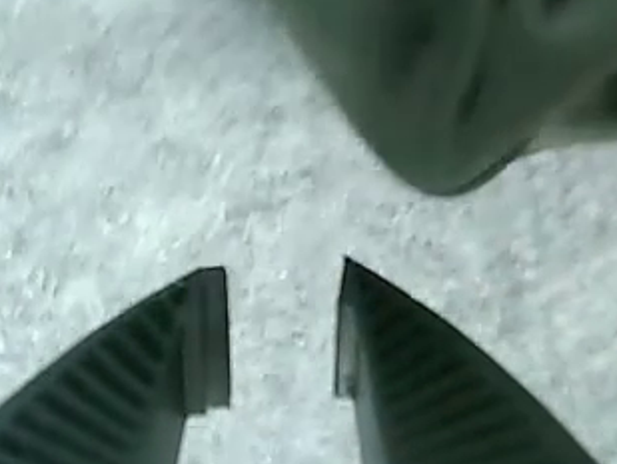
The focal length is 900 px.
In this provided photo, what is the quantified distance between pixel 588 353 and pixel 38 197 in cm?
11.3

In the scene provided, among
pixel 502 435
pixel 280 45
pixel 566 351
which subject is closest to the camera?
pixel 502 435

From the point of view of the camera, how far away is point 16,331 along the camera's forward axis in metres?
0.19

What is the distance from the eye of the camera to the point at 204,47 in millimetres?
162

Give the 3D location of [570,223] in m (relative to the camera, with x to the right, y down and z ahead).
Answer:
(0.050, -0.002, 0.174)

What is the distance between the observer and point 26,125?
6.68 inches

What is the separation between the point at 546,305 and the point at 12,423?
0.374 ft

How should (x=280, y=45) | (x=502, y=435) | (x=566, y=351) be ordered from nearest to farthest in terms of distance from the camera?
(x=502, y=435)
(x=280, y=45)
(x=566, y=351)

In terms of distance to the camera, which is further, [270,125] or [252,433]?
[252,433]

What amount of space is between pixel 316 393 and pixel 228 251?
0.04m

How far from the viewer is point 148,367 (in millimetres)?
112

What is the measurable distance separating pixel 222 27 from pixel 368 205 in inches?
1.73

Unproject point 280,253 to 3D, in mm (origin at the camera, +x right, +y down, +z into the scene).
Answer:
(-6, 4, 179)

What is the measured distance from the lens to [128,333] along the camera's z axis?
117mm

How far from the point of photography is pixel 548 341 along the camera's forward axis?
18.5 cm

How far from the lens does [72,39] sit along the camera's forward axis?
162mm

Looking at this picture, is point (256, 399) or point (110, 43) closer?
point (110, 43)

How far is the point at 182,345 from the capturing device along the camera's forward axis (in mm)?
120

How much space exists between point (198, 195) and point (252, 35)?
0.03 metres

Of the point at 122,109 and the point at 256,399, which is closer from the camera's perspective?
the point at 122,109

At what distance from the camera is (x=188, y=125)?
16.9 centimetres

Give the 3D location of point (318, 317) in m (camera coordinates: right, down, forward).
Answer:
(0.002, 0.017, 0.184)

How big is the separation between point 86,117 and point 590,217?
0.319 ft
